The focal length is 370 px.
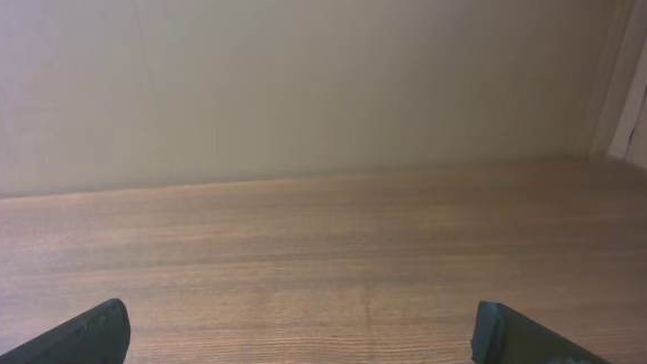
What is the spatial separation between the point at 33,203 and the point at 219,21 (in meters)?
0.44

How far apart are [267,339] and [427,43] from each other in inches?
19.02

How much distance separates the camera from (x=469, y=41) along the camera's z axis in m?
0.58

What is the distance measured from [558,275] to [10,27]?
0.79 meters

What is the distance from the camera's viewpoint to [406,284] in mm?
378

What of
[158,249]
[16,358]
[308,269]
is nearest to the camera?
[16,358]

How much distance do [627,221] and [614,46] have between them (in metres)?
0.30

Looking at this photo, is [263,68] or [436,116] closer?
[263,68]

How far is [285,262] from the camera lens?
421 mm

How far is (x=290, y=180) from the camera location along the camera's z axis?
2.051 feet

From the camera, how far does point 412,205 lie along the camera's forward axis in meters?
0.53

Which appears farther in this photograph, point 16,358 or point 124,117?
point 124,117

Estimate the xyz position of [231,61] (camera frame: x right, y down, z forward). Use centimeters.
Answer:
(-14.4, -18.7, 56.2)

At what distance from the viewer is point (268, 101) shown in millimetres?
592

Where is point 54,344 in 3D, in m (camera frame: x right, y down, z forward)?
(-0.050, 0.030, 0.065)

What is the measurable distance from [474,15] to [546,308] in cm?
42.9

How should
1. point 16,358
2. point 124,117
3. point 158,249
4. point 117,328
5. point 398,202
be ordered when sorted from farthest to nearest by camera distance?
point 124,117
point 398,202
point 158,249
point 117,328
point 16,358

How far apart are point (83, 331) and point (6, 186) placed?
2.468 feet

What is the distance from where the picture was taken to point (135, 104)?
57.8 centimetres

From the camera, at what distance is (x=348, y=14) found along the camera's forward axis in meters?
0.55

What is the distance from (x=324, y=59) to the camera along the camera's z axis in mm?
571

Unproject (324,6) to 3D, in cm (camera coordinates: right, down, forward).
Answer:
(0.1, -25.9, 53.9)
